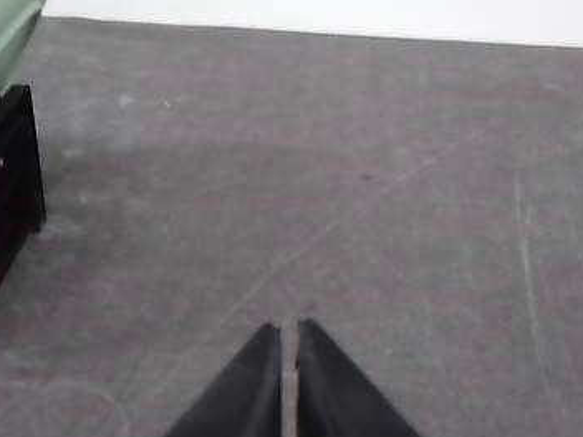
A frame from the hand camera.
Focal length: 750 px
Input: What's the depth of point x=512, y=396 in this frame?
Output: About 31.5 centimetres.
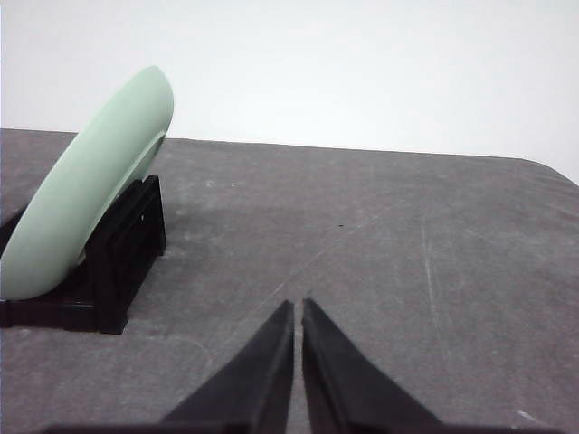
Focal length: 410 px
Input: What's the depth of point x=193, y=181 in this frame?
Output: About 55.4 centimetres.
